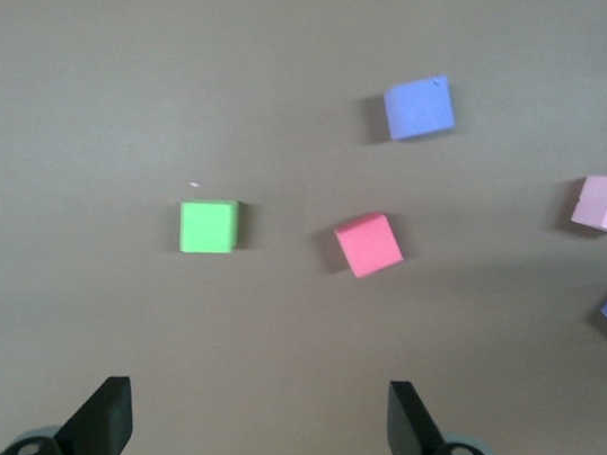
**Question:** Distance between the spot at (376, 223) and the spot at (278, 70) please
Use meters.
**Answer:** Roughly 0.232 meters.

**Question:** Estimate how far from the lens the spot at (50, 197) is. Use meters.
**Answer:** Depth: 0.577 meters.

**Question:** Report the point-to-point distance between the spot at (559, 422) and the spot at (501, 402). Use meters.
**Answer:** Best guess: 0.091 meters.

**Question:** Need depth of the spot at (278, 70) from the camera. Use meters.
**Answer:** 0.561 meters or so.

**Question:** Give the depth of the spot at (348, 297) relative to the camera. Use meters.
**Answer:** Close to 0.603 meters.

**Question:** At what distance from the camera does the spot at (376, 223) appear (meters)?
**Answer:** Depth: 0.530 meters.

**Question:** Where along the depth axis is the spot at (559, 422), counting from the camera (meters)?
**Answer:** Around 0.632 meters.

